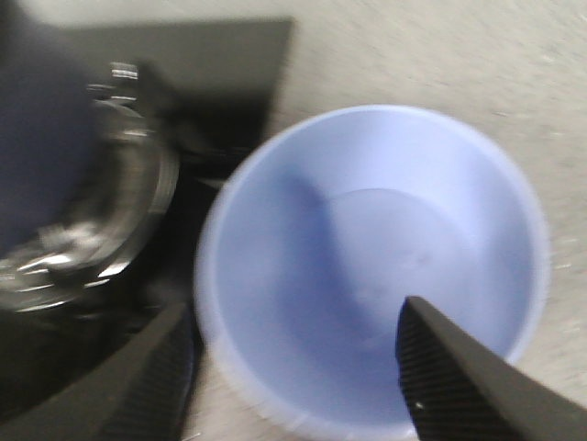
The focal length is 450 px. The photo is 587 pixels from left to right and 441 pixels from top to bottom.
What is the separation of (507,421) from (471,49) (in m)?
0.30

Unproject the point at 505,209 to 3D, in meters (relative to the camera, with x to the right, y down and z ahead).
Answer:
(0.092, -0.001, 0.199)

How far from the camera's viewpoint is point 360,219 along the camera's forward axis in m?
0.27

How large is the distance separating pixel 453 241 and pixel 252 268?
0.11 meters

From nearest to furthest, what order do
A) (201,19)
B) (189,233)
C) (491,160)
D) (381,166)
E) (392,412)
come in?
(392,412), (491,160), (381,166), (189,233), (201,19)

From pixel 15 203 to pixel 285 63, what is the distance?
0.21m

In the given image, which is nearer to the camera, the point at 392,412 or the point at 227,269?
the point at 392,412

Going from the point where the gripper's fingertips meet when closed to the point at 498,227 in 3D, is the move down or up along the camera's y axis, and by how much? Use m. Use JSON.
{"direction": "up", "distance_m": 0.024}

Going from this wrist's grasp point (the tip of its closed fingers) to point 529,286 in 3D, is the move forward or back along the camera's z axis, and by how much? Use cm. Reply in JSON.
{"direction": "forward", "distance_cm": 6.3}

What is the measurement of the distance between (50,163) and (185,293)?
108 mm

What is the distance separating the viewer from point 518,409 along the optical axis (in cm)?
6.7

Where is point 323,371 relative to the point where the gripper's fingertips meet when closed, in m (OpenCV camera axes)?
(0.012, 0.044, 0.095)

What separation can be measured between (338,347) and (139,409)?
6.51 inches

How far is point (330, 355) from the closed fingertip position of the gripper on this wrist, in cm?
11.8

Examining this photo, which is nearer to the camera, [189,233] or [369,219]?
[369,219]

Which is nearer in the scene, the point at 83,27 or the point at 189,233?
the point at 189,233

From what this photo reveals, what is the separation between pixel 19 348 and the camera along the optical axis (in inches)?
11.64

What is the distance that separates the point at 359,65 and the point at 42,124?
21.0cm

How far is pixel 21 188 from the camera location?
0.23 metres

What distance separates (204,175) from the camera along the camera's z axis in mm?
318

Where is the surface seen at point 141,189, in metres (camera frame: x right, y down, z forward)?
(-0.109, -0.015, 0.316)

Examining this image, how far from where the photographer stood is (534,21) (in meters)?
0.31

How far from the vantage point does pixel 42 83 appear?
0.754 feet

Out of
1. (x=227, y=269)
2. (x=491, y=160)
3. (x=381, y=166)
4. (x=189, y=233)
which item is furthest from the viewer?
(x=189, y=233)

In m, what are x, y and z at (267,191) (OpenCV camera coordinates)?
(-0.016, -0.010, 0.242)

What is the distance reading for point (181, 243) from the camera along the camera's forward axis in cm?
30.1

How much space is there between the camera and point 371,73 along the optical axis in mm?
323
